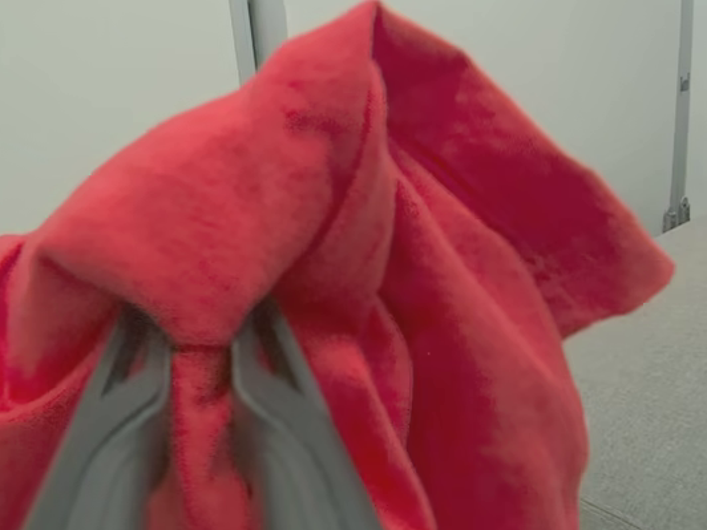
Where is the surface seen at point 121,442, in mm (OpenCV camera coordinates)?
(-26, 20, 70)

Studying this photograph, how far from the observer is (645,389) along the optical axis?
0.570 meters

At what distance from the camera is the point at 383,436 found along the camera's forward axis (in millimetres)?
96

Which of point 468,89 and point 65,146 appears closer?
point 468,89

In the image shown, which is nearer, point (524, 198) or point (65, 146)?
point (524, 198)

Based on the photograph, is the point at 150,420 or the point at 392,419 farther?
the point at 392,419

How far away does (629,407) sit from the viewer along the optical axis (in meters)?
0.554

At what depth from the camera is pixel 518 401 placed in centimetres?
11.6

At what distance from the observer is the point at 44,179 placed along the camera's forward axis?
599mm

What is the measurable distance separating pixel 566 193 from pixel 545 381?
0.034m

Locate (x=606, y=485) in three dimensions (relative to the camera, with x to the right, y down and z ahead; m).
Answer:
(0.172, 0.153, 0.496)

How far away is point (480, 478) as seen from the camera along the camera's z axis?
117mm

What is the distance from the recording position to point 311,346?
9.7 cm

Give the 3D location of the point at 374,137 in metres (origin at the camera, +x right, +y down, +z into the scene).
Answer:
(0.003, -0.018, 0.095)

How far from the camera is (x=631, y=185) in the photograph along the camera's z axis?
4.540 feet

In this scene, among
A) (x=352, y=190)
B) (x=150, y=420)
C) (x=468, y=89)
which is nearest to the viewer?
(x=150, y=420)

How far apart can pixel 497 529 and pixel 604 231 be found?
0.056 meters

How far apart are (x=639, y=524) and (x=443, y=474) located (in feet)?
1.354

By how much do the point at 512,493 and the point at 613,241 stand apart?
4.9cm

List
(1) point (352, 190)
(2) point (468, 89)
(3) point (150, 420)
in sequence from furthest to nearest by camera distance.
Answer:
(2) point (468, 89), (1) point (352, 190), (3) point (150, 420)

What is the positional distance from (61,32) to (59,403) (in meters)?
0.604

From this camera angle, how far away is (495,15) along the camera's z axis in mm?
1020

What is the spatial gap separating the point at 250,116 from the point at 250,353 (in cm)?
3.3
